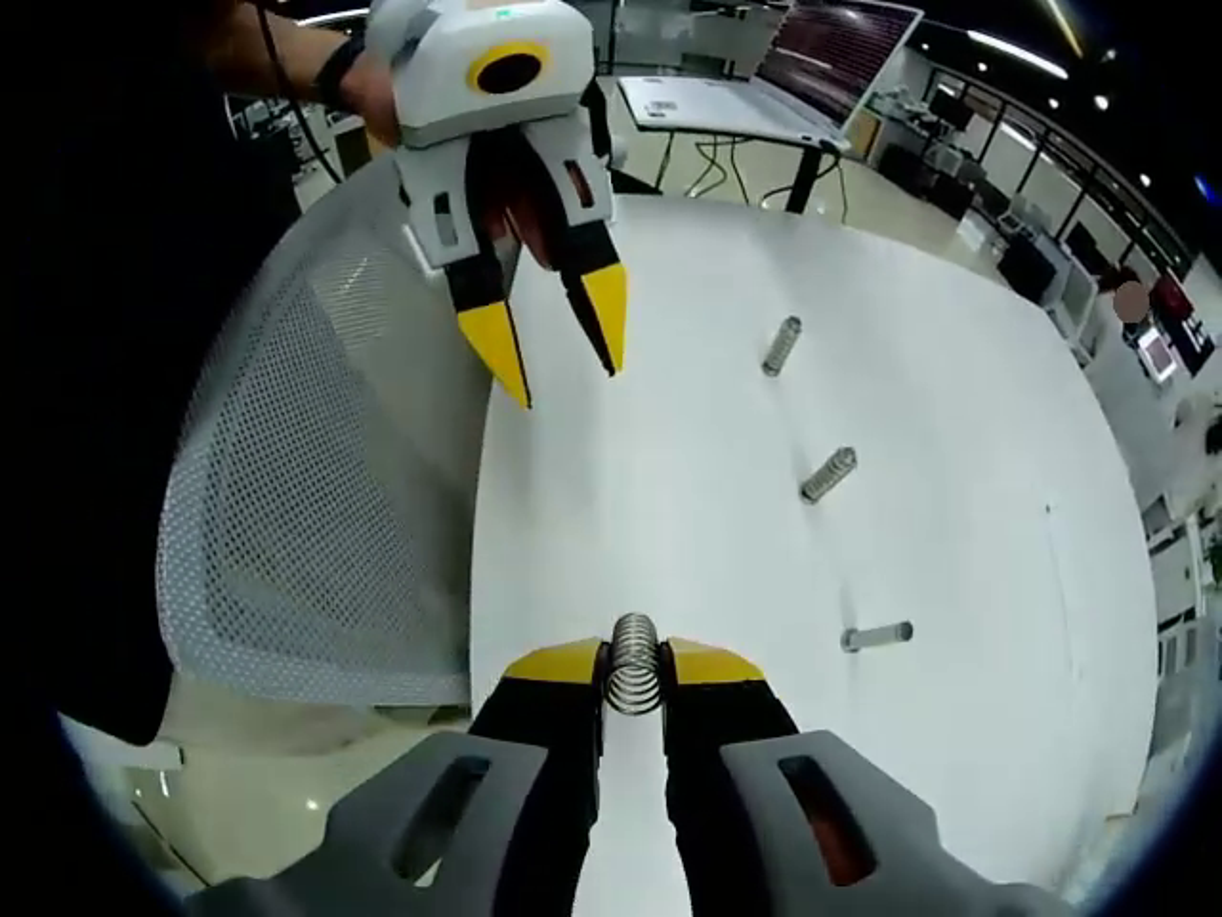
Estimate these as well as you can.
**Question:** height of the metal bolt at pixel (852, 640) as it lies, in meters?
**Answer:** 0.058

